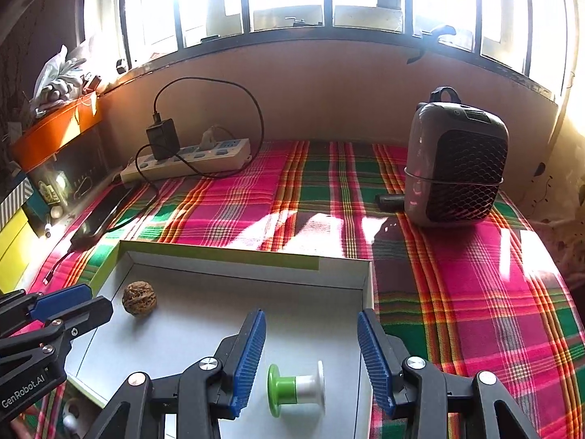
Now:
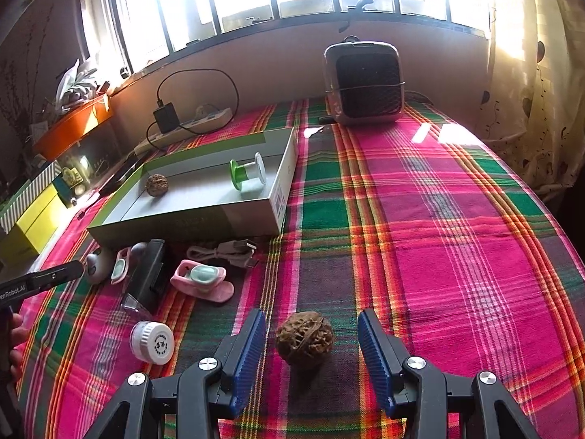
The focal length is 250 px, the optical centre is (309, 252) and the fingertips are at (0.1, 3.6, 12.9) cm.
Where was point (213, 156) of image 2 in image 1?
[227, 262]
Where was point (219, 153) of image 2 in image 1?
[237, 262]
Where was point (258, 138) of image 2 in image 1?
[307, 260]
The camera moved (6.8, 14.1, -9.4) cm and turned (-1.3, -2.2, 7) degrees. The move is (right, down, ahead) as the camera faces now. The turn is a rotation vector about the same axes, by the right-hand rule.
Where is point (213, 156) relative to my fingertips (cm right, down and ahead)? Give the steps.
Match in image 1: (227, 262)
Lens distortion: too large to triangulate
Depth by eye ≈ 29.6 cm
Right of the camera ≈ -12.7 cm
Down from the camera ≈ -12.7 cm
Offset = (right, down, depth) - fingertips = (-12.7, -12.7, 29.6) - (0.1, 3.6, 12.9) = (-12.8, -16.3, 16.7) cm
Would the fingertips close on that exact spot? no
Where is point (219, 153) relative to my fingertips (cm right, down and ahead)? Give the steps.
Match in image 1: (237, 262)
Lens distortion: too large to triangulate
Depth by eye ≈ 29.2 cm
Right of the camera ≈ -11.6 cm
Down from the camera ≈ -12.8 cm
Offset = (right, down, depth) - fingertips = (-11.6, -12.8, 29.2) - (0.1, 3.6, 12.9) = (-11.7, -16.4, 16.3) cm
Would the fingertips close on that exact spot? no
